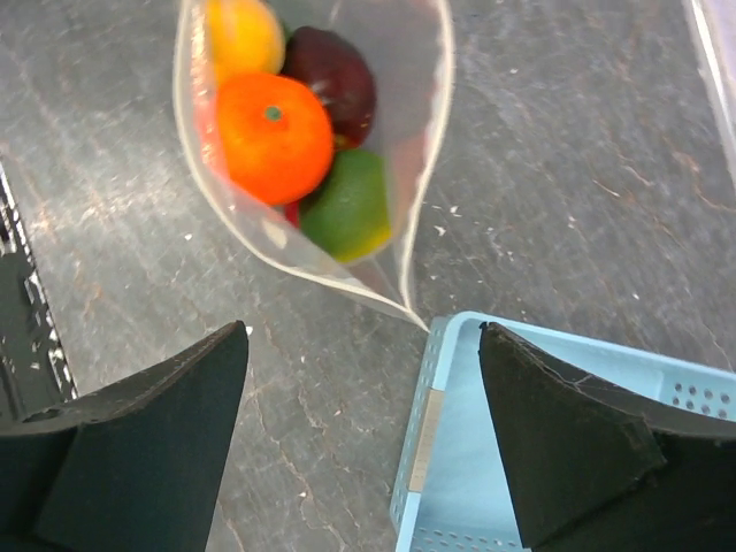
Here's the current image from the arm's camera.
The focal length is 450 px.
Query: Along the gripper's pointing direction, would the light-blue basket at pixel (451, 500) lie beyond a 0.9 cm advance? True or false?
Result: True
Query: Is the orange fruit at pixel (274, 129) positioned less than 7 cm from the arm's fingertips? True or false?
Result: False
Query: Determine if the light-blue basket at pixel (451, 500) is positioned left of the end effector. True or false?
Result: False
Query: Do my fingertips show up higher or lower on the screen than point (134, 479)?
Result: Higher
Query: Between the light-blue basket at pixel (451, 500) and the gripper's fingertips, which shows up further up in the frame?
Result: The gripper's fingertips
